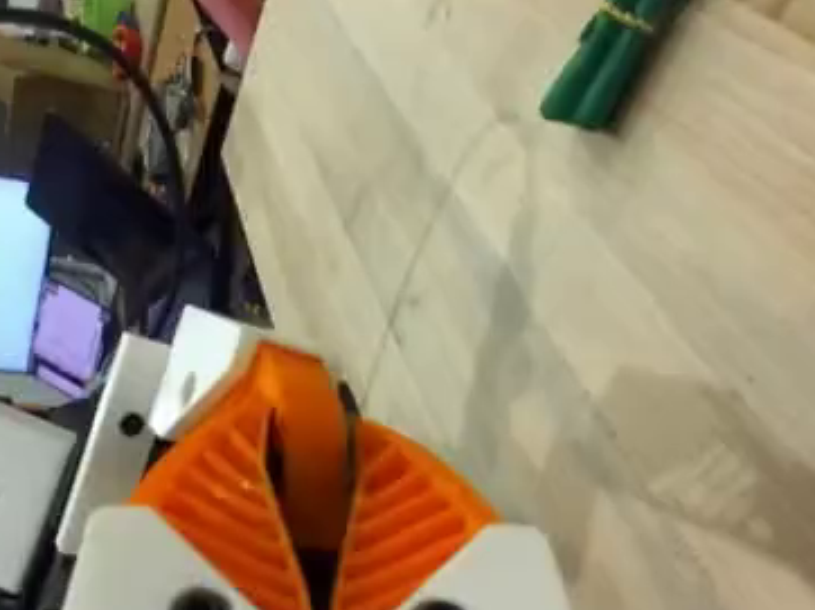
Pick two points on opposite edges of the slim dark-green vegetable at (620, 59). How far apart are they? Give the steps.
Physical span ≈ 2.9 cm
Edges: (578, 36), (645, 73)
Span in pixels = sqrt((645 - 578)^2 + (73 - 36)^2) = 77 px
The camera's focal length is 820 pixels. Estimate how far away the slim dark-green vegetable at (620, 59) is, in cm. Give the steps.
Depth = focal length * physical span / span in pixels = 820 * 2.9 / 77 = 30.9 cm
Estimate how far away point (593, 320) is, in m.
0.329
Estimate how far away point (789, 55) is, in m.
0.257
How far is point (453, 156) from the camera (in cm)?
44.1
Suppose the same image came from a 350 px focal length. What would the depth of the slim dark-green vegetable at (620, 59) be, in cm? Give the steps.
Depth = focal length * physical span / span in pixels = 350 * 2.9 / 77 = 13.2 cm
